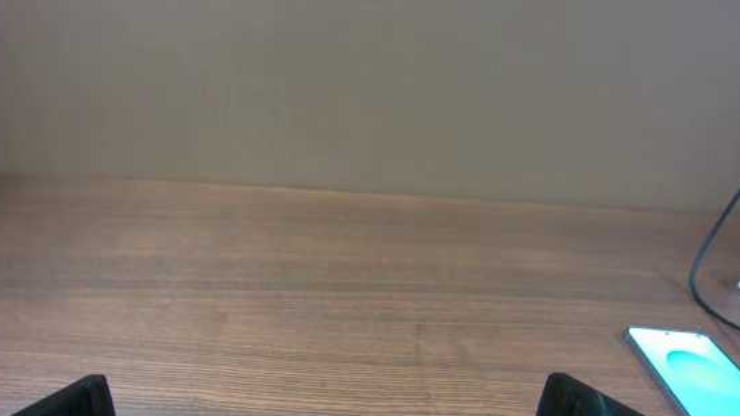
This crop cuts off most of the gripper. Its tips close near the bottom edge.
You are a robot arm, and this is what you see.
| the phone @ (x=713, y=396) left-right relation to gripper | Right. |
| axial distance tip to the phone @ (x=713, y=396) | 7 inches. |
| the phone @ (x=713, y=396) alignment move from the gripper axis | 11 inches to the right; 7 inches down. |
